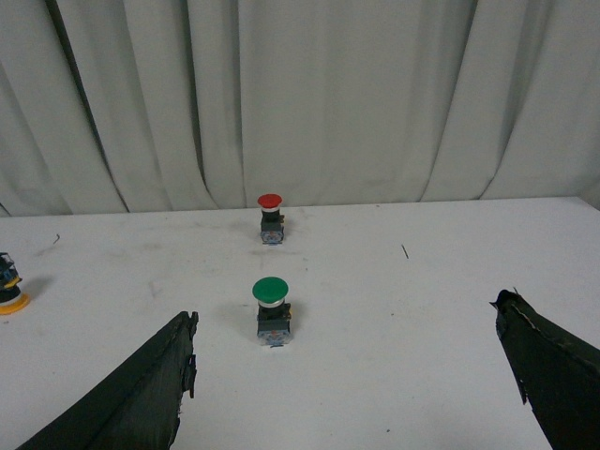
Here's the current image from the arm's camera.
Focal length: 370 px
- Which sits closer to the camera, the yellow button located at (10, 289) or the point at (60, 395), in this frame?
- The point at (60, 395)
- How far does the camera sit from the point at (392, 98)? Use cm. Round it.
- 60 cm
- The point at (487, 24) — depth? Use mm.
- 535 mm
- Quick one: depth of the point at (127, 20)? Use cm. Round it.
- 51 cm
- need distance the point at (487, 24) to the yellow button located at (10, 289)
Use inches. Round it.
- 30 in
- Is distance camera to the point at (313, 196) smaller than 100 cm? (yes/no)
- Yes
